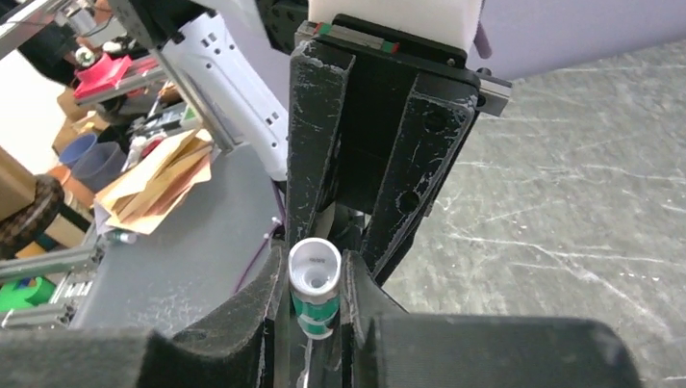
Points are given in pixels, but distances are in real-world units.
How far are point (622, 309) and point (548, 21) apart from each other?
18.47 inches

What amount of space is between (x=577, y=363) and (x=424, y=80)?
0.118 metres

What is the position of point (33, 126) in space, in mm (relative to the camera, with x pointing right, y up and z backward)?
(-2085, 452, -2772)

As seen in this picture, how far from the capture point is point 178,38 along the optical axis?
16.66 inches

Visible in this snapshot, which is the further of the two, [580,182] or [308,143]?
[580,182]

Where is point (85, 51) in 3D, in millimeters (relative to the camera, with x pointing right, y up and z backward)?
(-757, 418, -1219)

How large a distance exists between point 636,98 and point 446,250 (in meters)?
0.367

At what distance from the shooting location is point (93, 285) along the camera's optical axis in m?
0.725

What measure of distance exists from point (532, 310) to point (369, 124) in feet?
1.296

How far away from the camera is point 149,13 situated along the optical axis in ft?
1.319

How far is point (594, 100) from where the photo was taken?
2.079 ft

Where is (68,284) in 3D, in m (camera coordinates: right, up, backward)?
(-0.505, -0.166, -0.752)

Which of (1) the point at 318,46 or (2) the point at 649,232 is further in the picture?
(2) the point at 649,232

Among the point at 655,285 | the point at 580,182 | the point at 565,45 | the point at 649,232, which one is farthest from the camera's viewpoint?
the point at 565,45

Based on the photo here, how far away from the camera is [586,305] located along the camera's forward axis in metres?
0.444

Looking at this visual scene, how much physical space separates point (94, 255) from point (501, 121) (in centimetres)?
75.7

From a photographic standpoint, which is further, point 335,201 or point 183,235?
point 183,235

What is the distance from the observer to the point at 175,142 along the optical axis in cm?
80.2

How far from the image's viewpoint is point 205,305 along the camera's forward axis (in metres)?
0.610

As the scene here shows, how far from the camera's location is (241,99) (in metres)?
0.463

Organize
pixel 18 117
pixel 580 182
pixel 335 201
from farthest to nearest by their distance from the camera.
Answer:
pixel 18 117, pixel 580 182, pixel 335 201

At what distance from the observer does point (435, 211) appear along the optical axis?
0.594 metres

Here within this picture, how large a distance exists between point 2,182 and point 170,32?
46.30 inches
